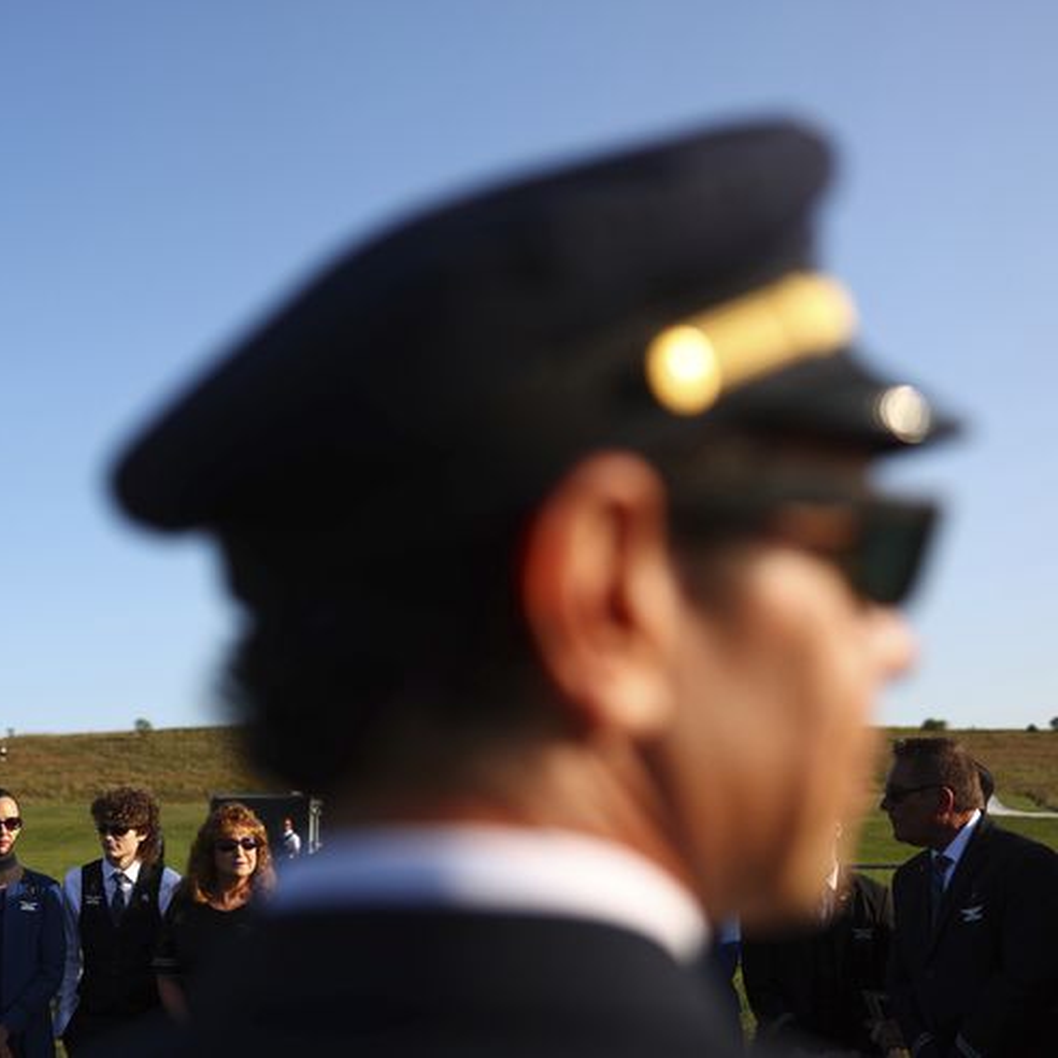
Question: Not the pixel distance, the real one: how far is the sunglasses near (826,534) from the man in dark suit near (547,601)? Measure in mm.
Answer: 90 mm

